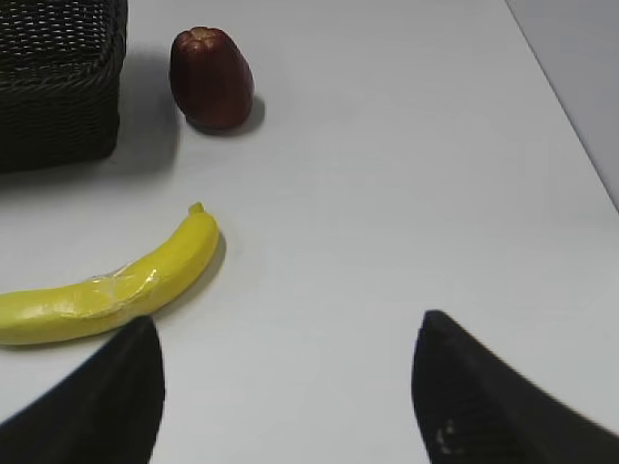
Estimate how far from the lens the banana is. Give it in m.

about 0.374 m

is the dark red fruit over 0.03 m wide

yes

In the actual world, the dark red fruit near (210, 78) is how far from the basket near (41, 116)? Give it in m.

about 0.142 m

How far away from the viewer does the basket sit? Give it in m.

about 0.434 m

